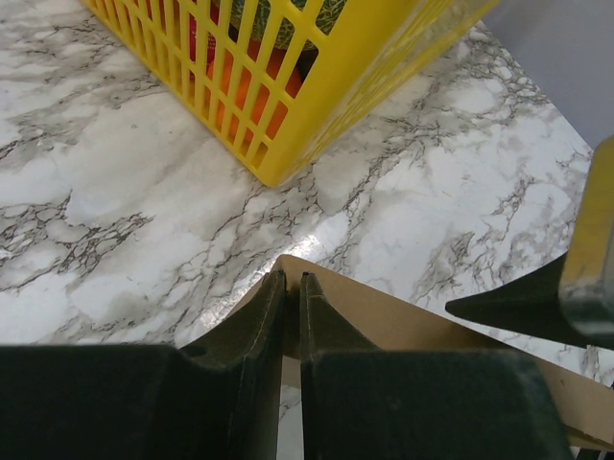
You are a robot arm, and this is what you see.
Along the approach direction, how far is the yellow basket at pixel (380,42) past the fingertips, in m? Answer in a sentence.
In the pointing direction, the distance still to close between the jaws and the yellow basket at pixel (380,42) is 0.080 m.
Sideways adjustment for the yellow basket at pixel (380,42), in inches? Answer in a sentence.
Taken left-right from the claw, the yellow basket at pixel (380,42) is located 1.4 in to the right.
